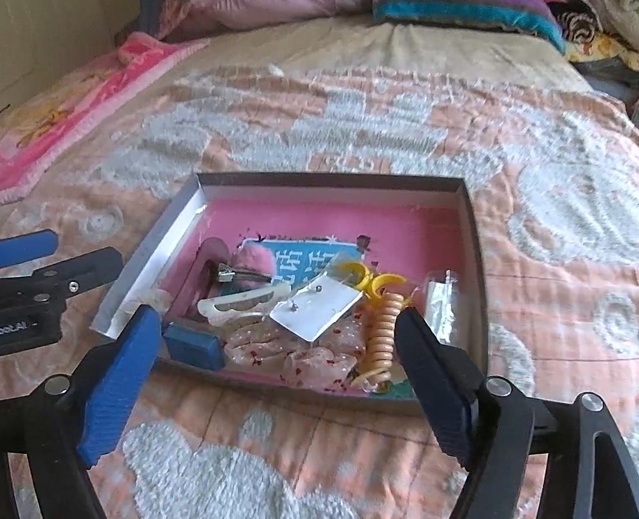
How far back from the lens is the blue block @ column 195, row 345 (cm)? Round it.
Its depth is about 25cm.
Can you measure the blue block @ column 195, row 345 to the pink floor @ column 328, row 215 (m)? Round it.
My estimate is 0.19m.
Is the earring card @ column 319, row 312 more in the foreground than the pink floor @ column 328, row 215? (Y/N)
Y
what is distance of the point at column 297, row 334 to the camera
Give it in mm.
The point at column 297, row 334 sits about 244mm away.
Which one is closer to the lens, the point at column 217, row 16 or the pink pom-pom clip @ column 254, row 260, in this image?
The pink pom-pom clip @ column 254, row 260 is in front.
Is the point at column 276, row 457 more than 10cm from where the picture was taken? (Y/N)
Y
